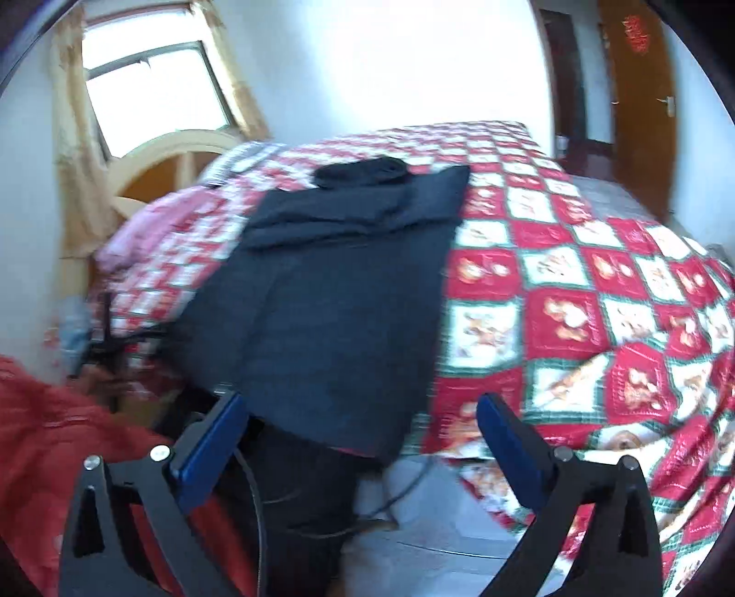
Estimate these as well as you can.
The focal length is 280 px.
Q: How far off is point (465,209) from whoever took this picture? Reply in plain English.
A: From the lens, point (465,209) is about 0.43 m away.
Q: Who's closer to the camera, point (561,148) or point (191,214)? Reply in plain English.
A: Comparing point (561,148) and point (191,214), the smaller distance from the camera belongs to point (191,214).
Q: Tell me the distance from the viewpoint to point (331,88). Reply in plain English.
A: As far as I can tell, point (331,88) is 1.87 m from the camera.
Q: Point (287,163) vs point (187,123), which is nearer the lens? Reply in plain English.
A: Measured from the camera, the closer of point (287,163) and point (187,123) is point (287,163).
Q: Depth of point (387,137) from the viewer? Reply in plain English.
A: In this image, the depth of point (387,137) is roughly 1.12 m.
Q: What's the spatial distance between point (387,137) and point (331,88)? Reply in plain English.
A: A string stretched from point (387,137) to point (331,88) would measure 1.41 m.
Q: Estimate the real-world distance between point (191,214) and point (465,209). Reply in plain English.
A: The direct distance between point (191,214) and point (465,209) works out to 1.14 m.
